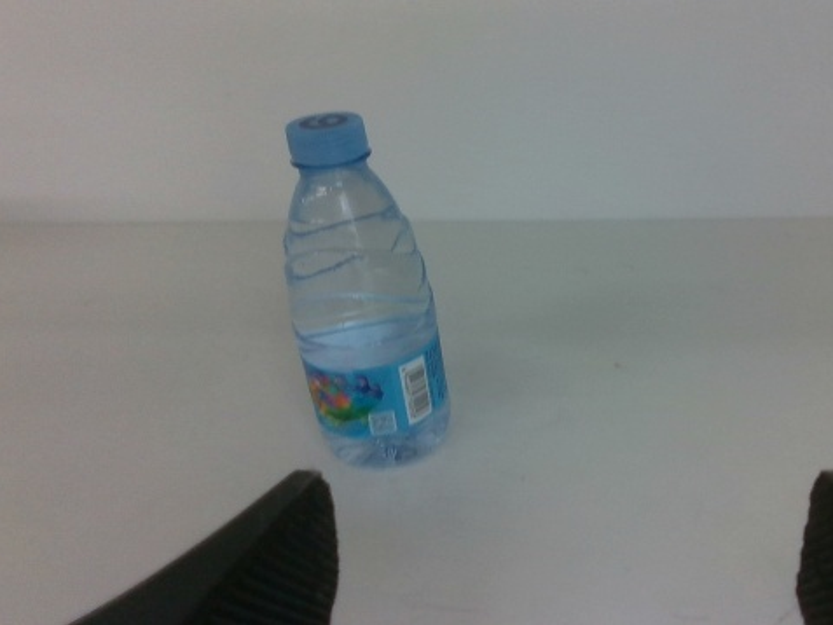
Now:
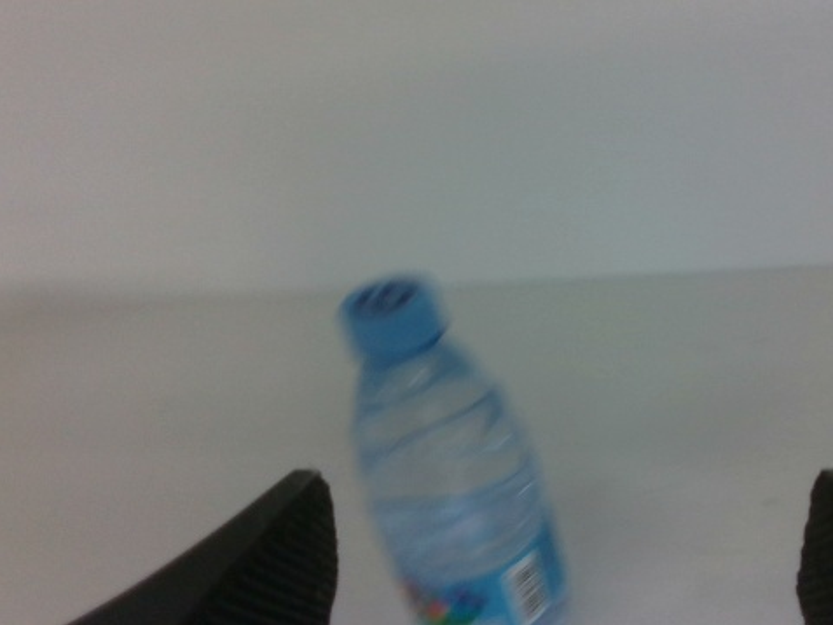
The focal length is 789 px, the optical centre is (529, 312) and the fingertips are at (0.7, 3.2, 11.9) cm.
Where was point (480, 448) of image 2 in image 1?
[390, 250]
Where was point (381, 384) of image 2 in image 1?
[314, 184]
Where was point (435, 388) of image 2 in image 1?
[357, 190]
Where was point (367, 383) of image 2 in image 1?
[303, 187]
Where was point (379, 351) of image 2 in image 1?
[318, 156]
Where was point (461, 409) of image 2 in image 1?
[375, 211]
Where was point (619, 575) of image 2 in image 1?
[490, 410]
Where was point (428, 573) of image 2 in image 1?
[335, 362]
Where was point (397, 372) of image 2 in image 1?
[327, 177]
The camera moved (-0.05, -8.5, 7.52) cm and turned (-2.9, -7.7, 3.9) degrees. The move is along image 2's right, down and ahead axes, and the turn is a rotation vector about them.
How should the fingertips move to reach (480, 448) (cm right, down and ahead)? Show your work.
Same point in image 1: (390, 250)
Lens distortion: small
Without the rotation = (390, 250) rotated by (2.9, 7.7, -3.9) degrees = (492, 217)
Disparity in y = 217 - 448 = -231 px
Pixels from centre = 217 - 312 = -95 px
Depth = (focal length · move down - pixels from centre · move ahead) / disparity = (789 · (-8.5) - (-95) · 7.52) / (-231) = (-6706.5 - (-714.4)) / (-231) = -5992.1 / (-231) = 25.9 cm
Right of the camera = (x - centre x) · depth / focal length = (480 - 529) · 25.9 / 789 = -1.6 cm
Down from the camera = (y - centre y) · depth / focal length = (448 - 312) · 25.9 / 789 = 4.5 cm
From the fingertips = (right, down, depth) - fingertips = (-1.6, 4.5, 25.9) - (0.7, 3.2, 11.9) = (-2.3, 1.3, 14.0) cm
Between the fingers? no
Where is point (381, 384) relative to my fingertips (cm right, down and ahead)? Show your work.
Same point in image 1: (314, 184)
Lens distortion: small
Without the rotation = (314, 184) rotated by (2.9, 7.7, -3.9) degrees = (414, 158)
Disparity in y = 158 - 384 = -226 px
Pixels from centre = 158 - 312 = -154 px
Depth = (focal length · move down - pixels from centre · move ahead) / disparity = (789 · (-8.5) - (-154) · 7.52) / (-226) = (-6706.5 - (-1158.08)) / (-226) = -5548.42 / (-226) = 24.6 cm
Right of the camera = (x - centre x) · depth / focal length = (381 - 529) · 24.6 / 789 = -4.6 cm
Down from the camera = (y - centre y) · depth / focal length = (384 - 312) · 24.6 / 789 = 2.2 cm
From the fingertips = (right, down, depth) - fingertips = (-4.6, 2.2, 24.6) - (0.7, 3.2, 11.9) = (-5.3, -1.0, 12.7) cm
Between the fingers? no
